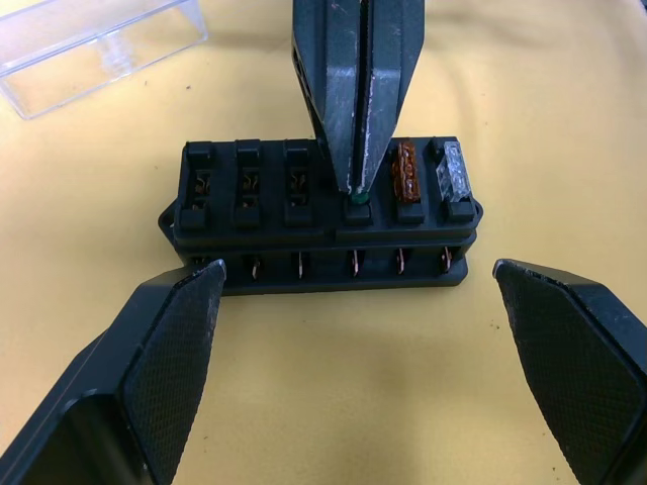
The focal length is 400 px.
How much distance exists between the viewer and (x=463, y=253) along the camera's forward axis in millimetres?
123

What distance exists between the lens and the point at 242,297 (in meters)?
0.136

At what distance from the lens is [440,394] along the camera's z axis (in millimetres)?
118

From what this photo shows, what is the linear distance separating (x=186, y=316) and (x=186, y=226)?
42 mm

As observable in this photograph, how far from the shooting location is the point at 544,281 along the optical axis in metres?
0.080

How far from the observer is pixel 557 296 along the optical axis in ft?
0.246

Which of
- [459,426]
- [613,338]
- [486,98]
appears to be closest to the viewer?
[613,338]

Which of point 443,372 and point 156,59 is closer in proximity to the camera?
point 443,372

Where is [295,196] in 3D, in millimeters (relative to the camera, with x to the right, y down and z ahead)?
(-8, -12, 117)

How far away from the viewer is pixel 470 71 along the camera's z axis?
0.609 ft

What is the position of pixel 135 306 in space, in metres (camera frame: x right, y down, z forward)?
(-0.033, 0.012, 0.069)

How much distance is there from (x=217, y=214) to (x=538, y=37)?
0.187m

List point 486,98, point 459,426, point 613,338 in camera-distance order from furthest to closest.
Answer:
point 486,98 → point 459,426 → point 613,338

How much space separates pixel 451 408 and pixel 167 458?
82 mm

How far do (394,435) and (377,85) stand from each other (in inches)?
3.77

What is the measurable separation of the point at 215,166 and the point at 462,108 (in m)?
0.111

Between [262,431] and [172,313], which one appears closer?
[172,313]

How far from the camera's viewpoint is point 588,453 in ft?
0.217

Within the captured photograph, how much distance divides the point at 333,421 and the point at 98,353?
76 mm

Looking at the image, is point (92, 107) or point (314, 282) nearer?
point (314, 282)

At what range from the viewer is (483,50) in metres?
0.194

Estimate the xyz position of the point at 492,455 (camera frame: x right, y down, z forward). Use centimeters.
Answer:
(4.7, 6.1, 10.8)

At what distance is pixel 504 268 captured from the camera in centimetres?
9.6
